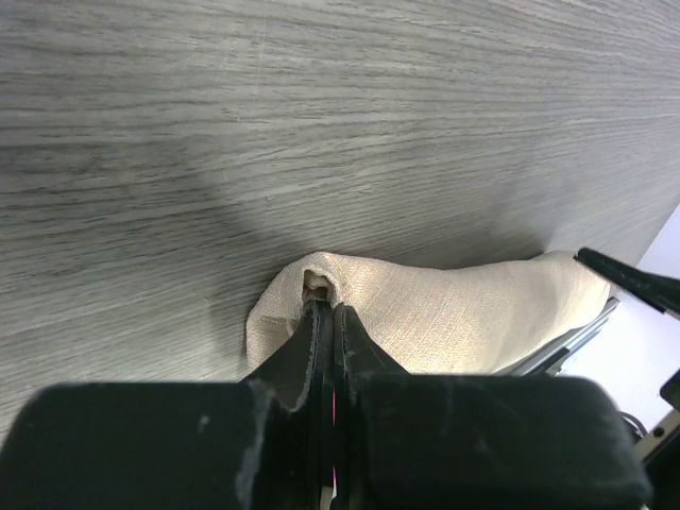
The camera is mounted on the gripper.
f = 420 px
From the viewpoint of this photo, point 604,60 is 8.5 inches away.
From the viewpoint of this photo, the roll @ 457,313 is 7.0 inches away.
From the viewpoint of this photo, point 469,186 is 7.7 inches away.
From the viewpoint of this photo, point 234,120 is 4.2 inches away.
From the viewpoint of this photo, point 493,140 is 7.4 inches away.
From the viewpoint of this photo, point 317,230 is 5.8 inches away.
